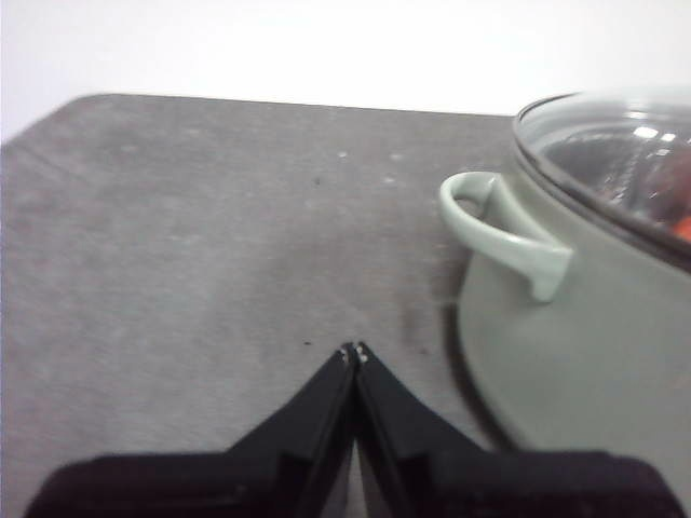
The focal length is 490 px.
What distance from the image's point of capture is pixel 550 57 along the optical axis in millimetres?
728

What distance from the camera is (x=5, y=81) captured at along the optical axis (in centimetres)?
70.4

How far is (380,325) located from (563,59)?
1.979 ft

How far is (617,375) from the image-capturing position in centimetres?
18.2

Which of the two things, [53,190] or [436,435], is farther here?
[53,190]

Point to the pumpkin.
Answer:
(681,225)

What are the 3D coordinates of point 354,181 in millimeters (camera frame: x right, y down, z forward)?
(1, -83, 518)

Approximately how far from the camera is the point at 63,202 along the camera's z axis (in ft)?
1.432

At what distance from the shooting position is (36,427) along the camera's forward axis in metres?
0.244

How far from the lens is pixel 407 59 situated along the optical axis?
72.1cm

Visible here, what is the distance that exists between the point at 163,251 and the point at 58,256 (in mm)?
73

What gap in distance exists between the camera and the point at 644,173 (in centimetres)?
31.4

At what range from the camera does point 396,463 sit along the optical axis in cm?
7.4

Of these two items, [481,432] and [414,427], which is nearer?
[414,427]

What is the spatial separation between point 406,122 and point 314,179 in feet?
0.802

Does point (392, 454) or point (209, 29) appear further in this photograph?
point (209, 29)

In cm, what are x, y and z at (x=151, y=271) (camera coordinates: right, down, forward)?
(-14.7, 0.9, 35.9)

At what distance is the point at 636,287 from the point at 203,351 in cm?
23.1
